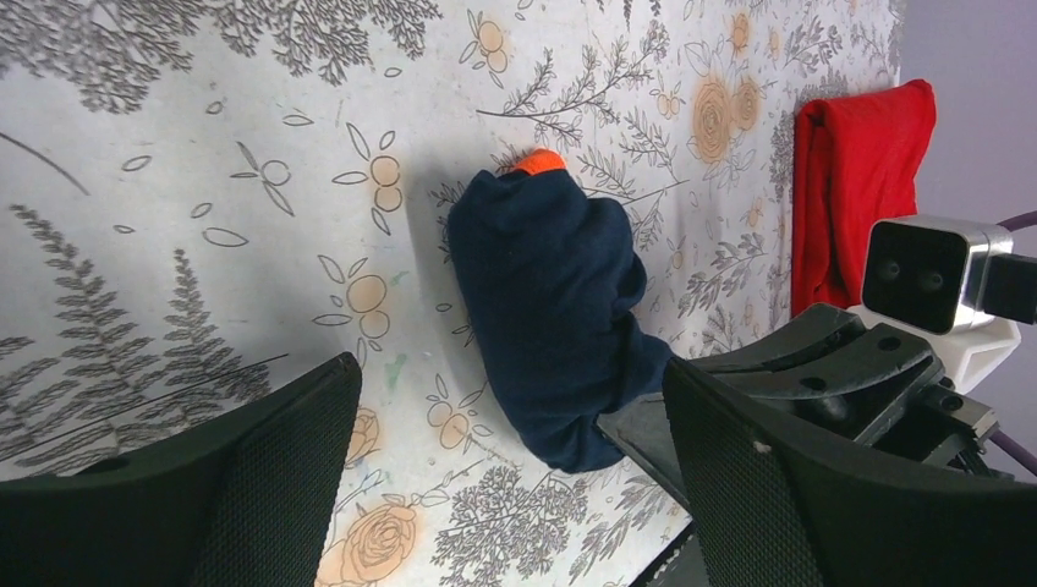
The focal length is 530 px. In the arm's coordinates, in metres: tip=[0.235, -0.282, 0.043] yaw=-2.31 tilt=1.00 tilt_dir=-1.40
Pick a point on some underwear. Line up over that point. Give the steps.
Underwear: pixel (550, 318)
Where the gripper would land: (436, 343)
Offset right in the picture ≈ 0.017 m
Offset up in the picture ≈ 0.011 m
Picture right, in the arm's axes = (cos(yaw), sin(yaw)) = (cos(-2.31), sin(-2.31)) = (-0.674, -0.739)
Picture up, in the arm's axes = (-sin(yaw), cos(yaw)) = (0.739, -0.674)
Move = offset right × picture right + offset up × picture up = 0.017 × (-0.674, -0.739) + 0.011 × (0.739, -0.674) = (-0.003, -0.020) m
New position = tip + move = (0.235, -0.282) + (-0.003, -0.020) = (0.232, -0.302) m
Length of the move = √((-0.003)² + (-0.020)²) = 0.02022 m
Lined up before the move (within 0.02 m)? 0.02022 ≥ 0.02, so no
